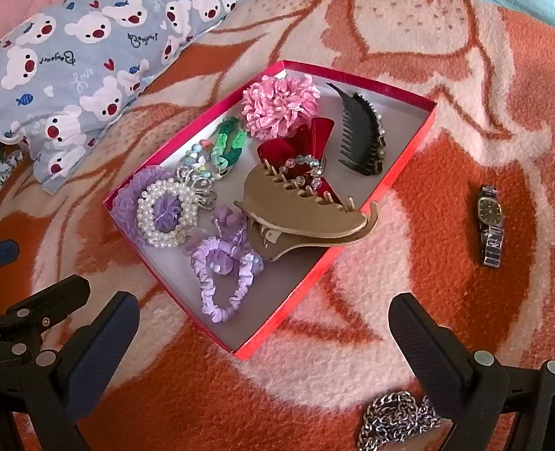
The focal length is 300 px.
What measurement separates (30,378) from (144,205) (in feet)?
0.686

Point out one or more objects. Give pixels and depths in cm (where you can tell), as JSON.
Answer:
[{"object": "chain necklace", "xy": [398, 420]}, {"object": "red box", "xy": [292, 297], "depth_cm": 18.3}, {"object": "wristwatch", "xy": [490, 226], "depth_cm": 19.9}]

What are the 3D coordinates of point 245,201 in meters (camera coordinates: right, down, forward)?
(-0.022, -0.016, 0.205)

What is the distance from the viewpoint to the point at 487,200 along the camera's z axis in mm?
218

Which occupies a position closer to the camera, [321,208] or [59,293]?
[59,293]

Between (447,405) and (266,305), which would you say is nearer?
(447,405)

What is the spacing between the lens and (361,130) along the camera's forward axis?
25.9cm

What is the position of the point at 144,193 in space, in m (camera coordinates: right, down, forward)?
(-0.117, -0.027, 0.246)

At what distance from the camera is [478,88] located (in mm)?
289

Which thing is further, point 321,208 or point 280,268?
point 280,268

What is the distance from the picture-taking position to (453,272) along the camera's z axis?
19.9 centimetres

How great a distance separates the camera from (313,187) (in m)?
0.224

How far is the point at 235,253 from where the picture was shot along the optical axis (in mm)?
214

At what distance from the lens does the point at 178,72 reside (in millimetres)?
455

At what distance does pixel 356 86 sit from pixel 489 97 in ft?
0.580

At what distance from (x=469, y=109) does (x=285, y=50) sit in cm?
27.5

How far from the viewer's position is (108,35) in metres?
0.342

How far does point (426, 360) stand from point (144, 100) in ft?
1.657
